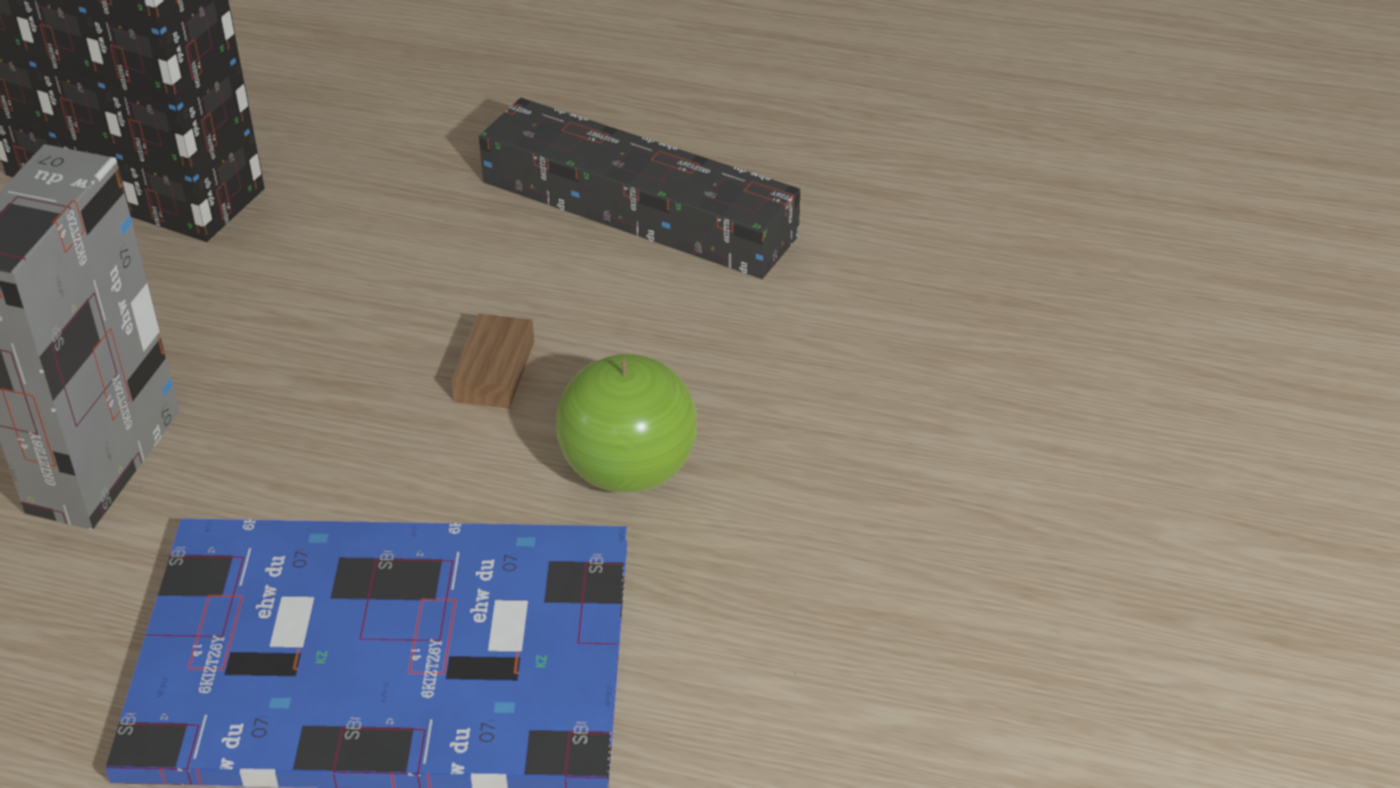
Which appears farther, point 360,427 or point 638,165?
point 638,165

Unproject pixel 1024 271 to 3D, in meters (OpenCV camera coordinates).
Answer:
(0.191, -0.072, 1.182)

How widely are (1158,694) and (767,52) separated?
1.892ft

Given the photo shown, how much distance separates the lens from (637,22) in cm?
138.4

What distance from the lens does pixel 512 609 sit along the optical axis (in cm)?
97.7

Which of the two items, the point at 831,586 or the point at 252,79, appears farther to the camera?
the point at 252,79

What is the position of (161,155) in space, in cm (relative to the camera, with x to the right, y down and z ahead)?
(-31.5, -14.0, 117.5)

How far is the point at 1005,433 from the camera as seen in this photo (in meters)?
1.082

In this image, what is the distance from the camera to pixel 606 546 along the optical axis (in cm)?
100.7

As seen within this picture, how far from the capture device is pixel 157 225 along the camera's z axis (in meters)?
1.219

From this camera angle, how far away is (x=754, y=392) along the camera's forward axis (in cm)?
110.7

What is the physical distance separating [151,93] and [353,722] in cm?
41.8

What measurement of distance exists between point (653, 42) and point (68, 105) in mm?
392

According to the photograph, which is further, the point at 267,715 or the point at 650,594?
the point at 650,594

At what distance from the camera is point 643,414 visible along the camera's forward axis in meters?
1.007

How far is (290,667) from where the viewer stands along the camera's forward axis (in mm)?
952

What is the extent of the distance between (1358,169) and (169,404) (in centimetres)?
73.3
